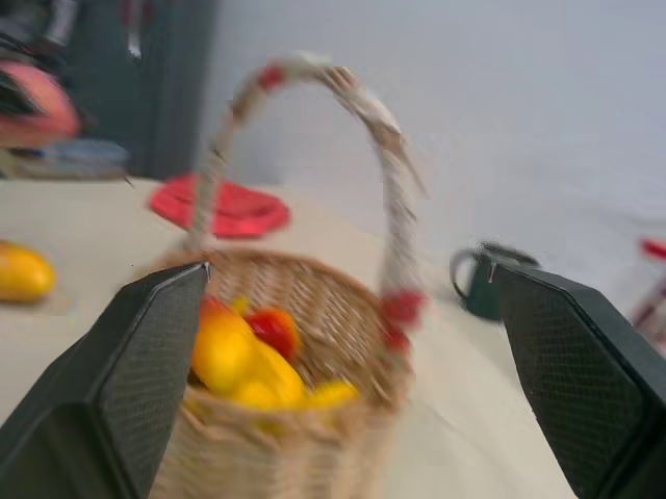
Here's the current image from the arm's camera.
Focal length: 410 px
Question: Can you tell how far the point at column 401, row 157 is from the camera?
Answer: 7.4 inches

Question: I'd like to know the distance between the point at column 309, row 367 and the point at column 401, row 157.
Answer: 8.6 inches

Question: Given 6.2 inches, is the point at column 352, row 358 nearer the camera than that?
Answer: nope

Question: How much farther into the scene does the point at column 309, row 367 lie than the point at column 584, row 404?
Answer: 11.1 inches

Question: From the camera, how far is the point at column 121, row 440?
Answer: 2.4 inches

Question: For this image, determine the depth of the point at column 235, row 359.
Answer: 10.1 inches

